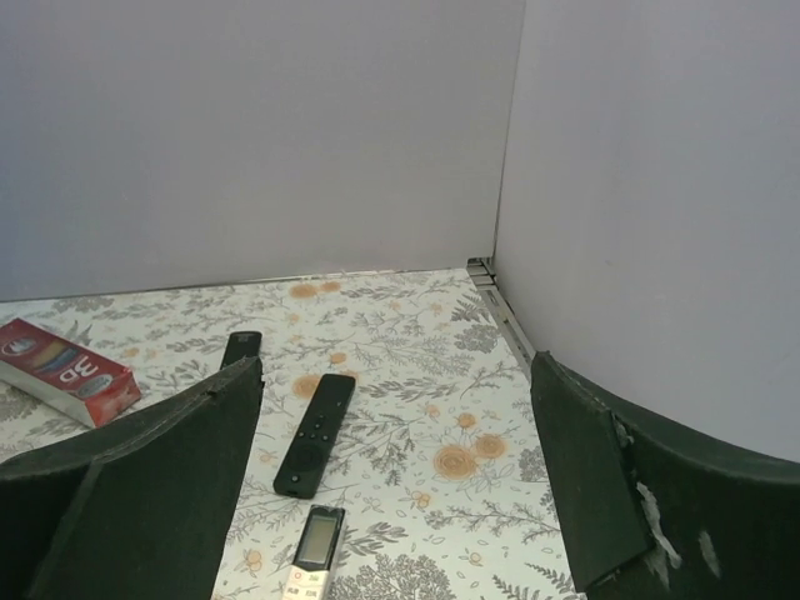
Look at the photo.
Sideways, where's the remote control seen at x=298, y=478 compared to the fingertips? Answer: Just about 0.089 m to the left.
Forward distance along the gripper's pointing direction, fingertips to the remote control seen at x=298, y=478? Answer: About 0.079 m, forward only.
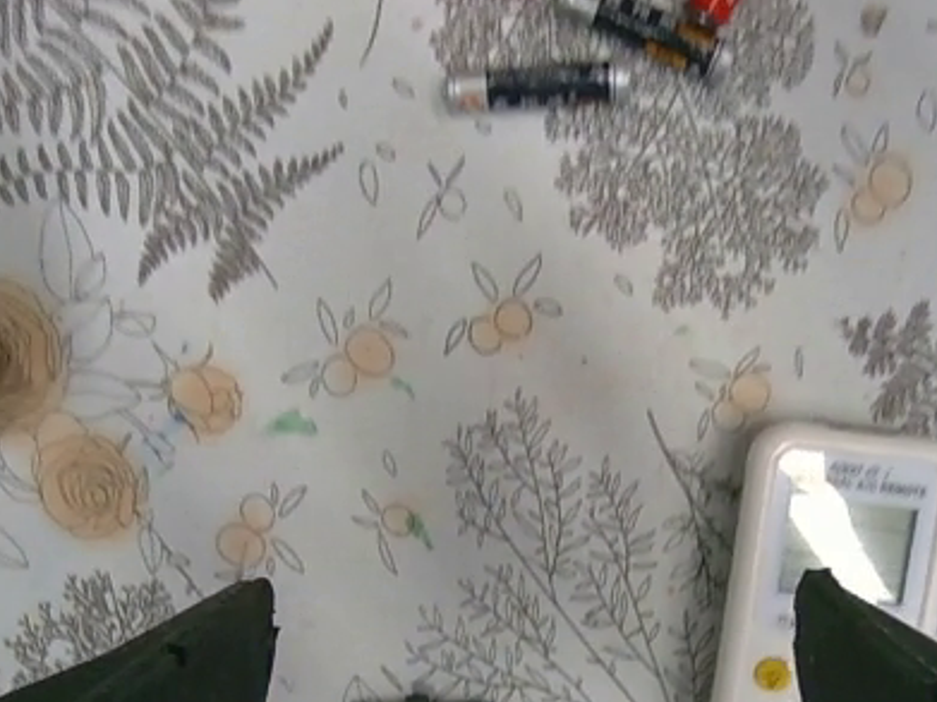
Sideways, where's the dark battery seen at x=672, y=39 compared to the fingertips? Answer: Just about 0.030 m to the right.
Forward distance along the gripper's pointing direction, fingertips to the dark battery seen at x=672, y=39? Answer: About 0.132 m, forward only.
